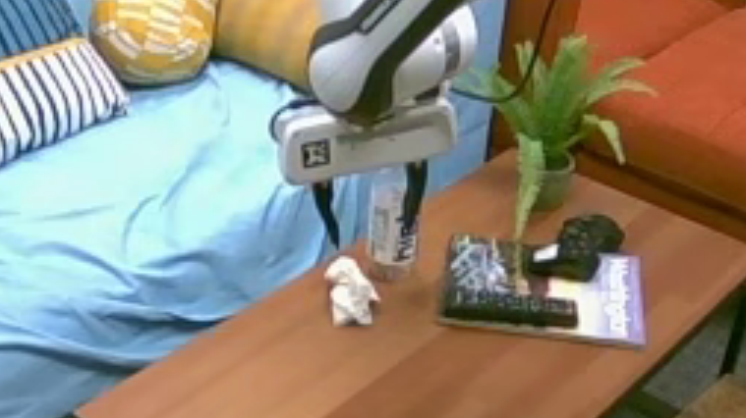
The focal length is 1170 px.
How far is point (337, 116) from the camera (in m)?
1.101
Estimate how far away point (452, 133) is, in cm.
129.5
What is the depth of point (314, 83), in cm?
109.7
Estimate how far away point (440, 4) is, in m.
0.973
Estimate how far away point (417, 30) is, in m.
1.001
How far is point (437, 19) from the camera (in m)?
0.990
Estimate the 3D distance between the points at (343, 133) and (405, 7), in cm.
28.3
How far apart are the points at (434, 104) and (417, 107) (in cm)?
2.0
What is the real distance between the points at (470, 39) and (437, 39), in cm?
4.3
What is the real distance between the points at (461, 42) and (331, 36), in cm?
13.8
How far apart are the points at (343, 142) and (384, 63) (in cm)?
23.9
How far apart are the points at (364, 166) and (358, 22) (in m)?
0.275
